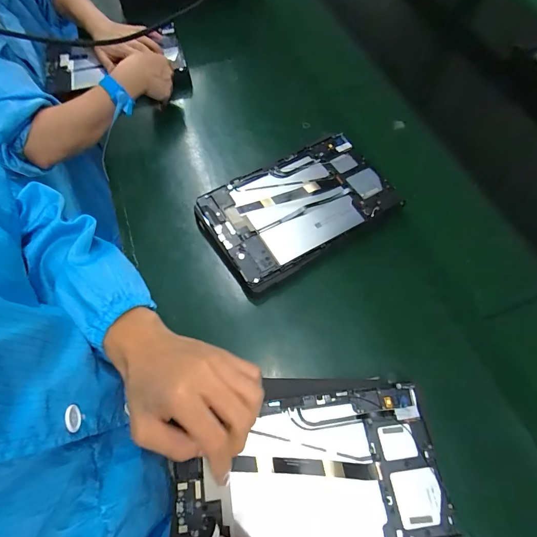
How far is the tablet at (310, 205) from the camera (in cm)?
44.2
